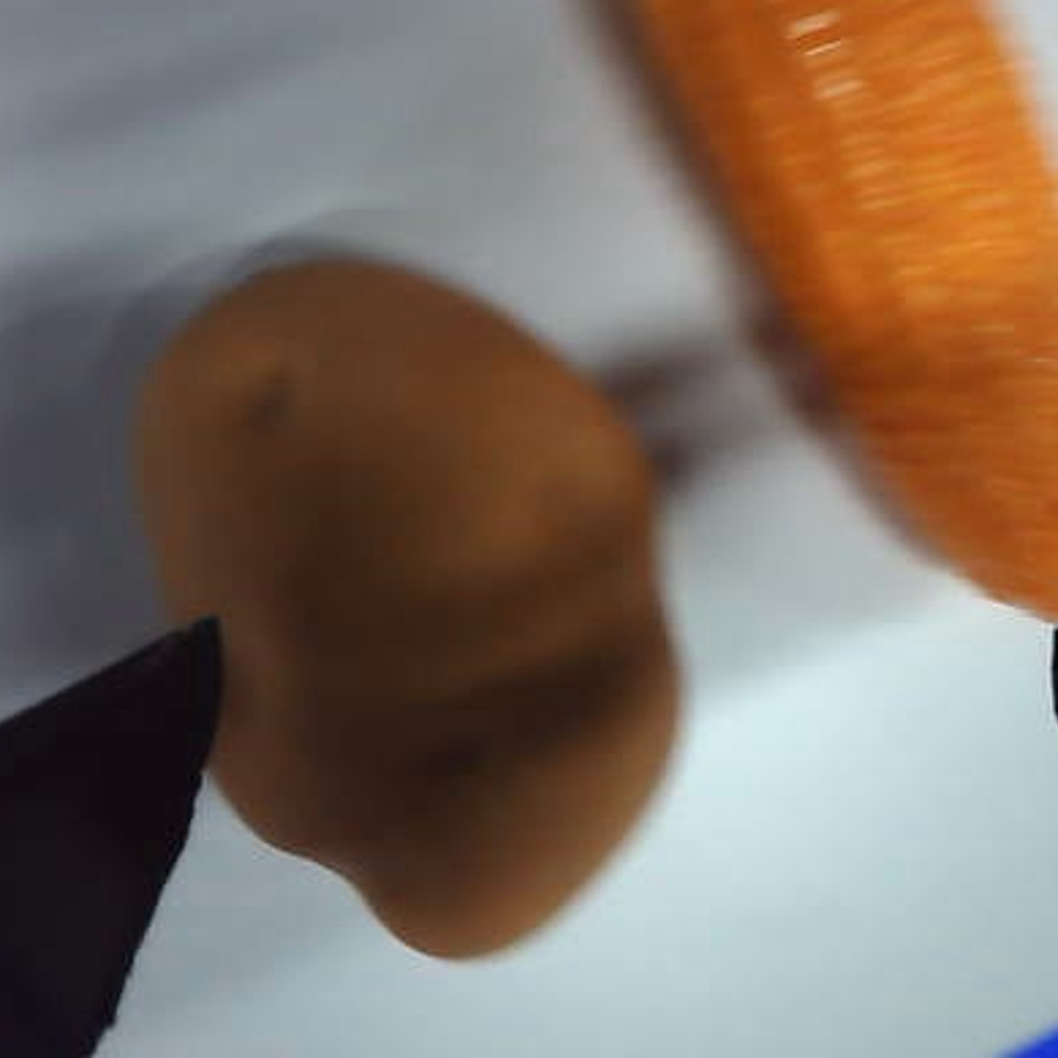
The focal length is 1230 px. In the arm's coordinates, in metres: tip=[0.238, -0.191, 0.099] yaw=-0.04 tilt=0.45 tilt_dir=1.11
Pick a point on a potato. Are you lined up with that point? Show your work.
Potato: at (420, 624)
Going straight down, the gripper lands at: (600, 624)
Gap right in the image ≈ -0.023 m
Gap up in the image ≈ 0.001 m
Image right, in the arm's axes = (cos(yaw), sin(yaw)) = (cos(-0.04), sin(-0.04)) = (0.999, -0.040)
Image up, in the arm's axes = (-sin(yaw), cos(yaw)) = (0.040, 0.999)
Move = gap right * image right + gap up * image up = -0.023 * (0.999, -0.040) + 0.001 * (0.040, 0.999) = (-0.023, 0.002) m
New position = tip + move = (0.238, -0.191) + (-0.023, 0.002) = (0.215, -0.189) m
Length of the move = sqrt((-0.023)^2 + 0.002^2) = 0.023 m
Lined up (within 0.02 m)? 0.023 >= 0.02, so no
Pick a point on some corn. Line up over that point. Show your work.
Corn: at (882, 191)
Going straight down, the gripper lands at: (600, 624)
Gap right in the image ≈ 0.042 m
Gap up in the image ≈ 0.059 m
Image right, in the arm's axes = (cos(yaw), sin(yaw)) = (cos(-0.04), sin(-0.04)) = (0.999, -0.040)
Image up, in the arm's axes = (-sin(yaw), cos(yaw)) = (0.040, 0.999)
Move = gap right * image right + gap up * image up = 0.042 * (0.999, -0.040) + 0.059 * (0.040, 0.999) = (0.044, 0.057) m
New position = tip + move = (0.238, -0.191) + (0.044, 0.057) = (0.282, -0.134) m
Length of the move = sqrt(0.044^2 + 0.057^2) = 0.072 m
Lined up before the move (within 0.02 m)? 0.072 >= 0.02, so no
